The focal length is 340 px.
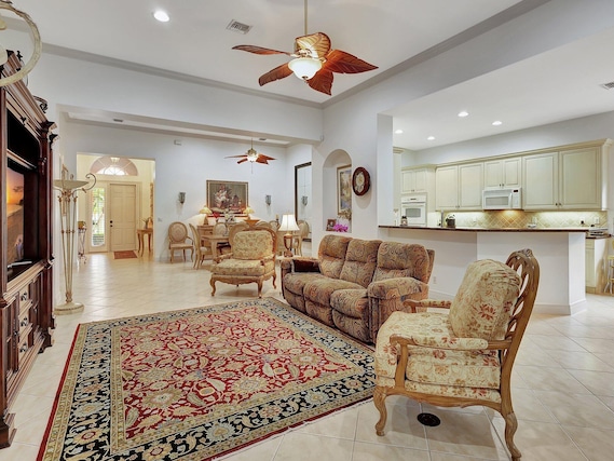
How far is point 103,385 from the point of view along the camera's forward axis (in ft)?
7.96

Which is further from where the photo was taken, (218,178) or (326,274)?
(218,178)

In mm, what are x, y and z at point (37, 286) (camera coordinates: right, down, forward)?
(-2354, 491, 3042)

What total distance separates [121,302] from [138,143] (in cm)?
520

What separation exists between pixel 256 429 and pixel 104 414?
3.12 ft

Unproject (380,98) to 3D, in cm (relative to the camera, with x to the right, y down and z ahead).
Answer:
(115, -206, 524)

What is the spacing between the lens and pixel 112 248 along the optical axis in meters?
11.2

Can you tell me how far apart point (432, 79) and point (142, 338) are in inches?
181

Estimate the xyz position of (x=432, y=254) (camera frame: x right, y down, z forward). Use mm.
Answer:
(1249, 236, 3318)

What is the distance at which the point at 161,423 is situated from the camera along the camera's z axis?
1.98 m

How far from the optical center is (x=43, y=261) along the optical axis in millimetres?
3074

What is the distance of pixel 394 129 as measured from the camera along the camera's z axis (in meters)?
6.34

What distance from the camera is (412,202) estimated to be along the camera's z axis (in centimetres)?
837

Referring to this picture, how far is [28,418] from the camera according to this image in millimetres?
2079

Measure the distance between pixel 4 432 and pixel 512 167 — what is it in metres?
7.76

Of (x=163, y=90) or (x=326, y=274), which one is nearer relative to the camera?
(x=326, y=274)

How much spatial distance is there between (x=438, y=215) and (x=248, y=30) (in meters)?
6.03

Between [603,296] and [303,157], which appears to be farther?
[303,157]

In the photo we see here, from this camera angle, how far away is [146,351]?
303 centimetres

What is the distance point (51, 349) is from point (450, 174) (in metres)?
7.66

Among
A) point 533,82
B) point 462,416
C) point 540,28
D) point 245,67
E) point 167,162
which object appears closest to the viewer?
point 462,416

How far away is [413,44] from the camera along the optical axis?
13.8 ft

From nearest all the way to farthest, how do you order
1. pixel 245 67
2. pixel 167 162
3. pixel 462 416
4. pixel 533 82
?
pixel 462 416 → pixel 533 82 → pixel 245 67 → pixel 167 162
